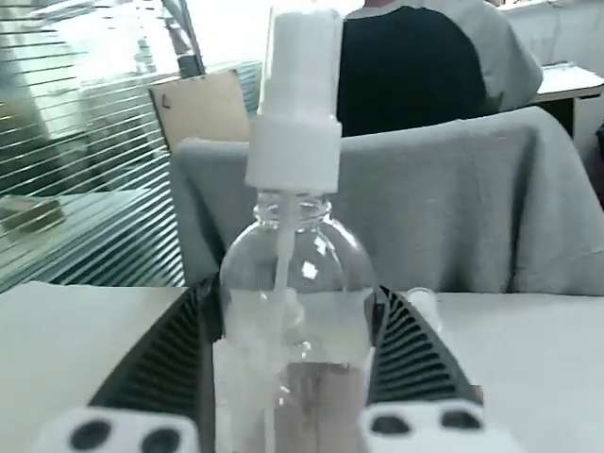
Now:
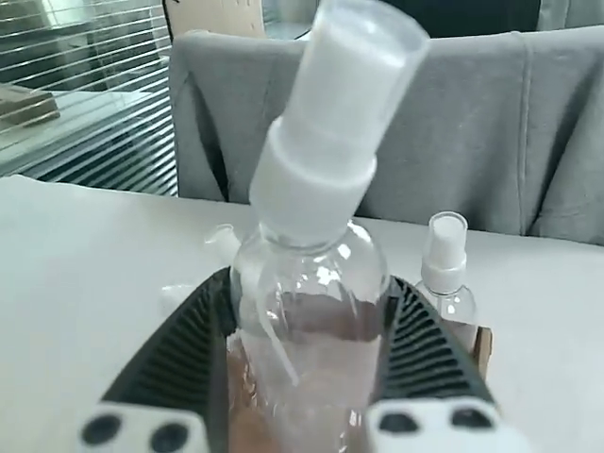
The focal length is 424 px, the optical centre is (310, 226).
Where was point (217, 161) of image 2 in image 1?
[217, 251]
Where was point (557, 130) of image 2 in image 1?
[513, 198]
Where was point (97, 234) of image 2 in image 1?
[109, 330]
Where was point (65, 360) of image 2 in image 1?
out of view
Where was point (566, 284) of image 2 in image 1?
[546, 336]
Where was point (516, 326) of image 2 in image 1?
[504, 380]
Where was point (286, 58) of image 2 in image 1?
hidden
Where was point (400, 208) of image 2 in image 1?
[387, 278]
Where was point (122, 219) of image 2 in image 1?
[131, 313]
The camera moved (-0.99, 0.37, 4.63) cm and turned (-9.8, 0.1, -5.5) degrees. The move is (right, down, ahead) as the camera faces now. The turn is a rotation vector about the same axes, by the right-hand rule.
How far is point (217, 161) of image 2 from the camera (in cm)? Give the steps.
Match in image 1: (217, 251)
Lens distortion: small
Corrected for the turn = (217, 251) rotated by (9.8, -0.1, 5.5) degrees = (217, 169)
Parallax in y = 169 - 161 = 8 px, too small to triangulate
Depth ≈ 55.3 cm
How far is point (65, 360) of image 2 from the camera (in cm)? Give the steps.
Match in image 1: out of view, so can't triangulate
Depth ≈ 34.6 cm
